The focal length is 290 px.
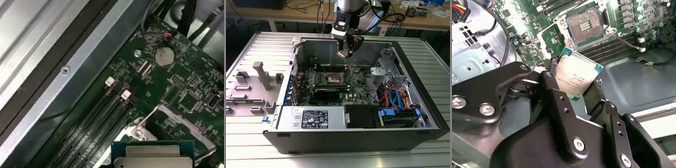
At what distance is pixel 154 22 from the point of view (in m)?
0.293

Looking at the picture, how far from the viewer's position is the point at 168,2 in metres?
0.306

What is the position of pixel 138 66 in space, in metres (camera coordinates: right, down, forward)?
(0.028, -0.018, 0.296)

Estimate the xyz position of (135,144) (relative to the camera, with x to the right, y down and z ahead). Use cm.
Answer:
(1.3, 3.2, 15.7)

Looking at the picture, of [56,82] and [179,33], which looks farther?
[179,33]

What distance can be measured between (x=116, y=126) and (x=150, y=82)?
5.7 centimetres

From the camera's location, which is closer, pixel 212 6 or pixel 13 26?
pixel 212 6

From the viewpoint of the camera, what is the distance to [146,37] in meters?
0.295

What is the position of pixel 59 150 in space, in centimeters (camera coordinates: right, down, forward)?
(-5.3, 6.8, 30.5)

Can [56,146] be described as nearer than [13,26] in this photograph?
Yes

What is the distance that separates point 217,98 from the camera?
0.276 metres

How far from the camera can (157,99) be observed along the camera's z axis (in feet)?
0.966

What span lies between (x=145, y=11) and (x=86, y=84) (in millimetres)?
91

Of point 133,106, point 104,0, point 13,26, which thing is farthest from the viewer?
point 13,26

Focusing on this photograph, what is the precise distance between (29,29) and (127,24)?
0.473ft

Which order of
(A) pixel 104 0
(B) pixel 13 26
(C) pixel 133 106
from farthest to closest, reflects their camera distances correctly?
(B) pixel 13 26, (C) pixel 133 106, (A) pixel 104 0

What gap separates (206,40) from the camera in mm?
303

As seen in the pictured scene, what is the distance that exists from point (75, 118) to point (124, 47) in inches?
3.51

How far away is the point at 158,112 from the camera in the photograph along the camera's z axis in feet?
0.965

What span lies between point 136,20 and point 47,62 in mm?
139

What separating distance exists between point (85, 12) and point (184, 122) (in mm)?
177

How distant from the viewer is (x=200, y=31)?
30.2cm

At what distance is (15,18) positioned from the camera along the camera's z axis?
0.340 metres
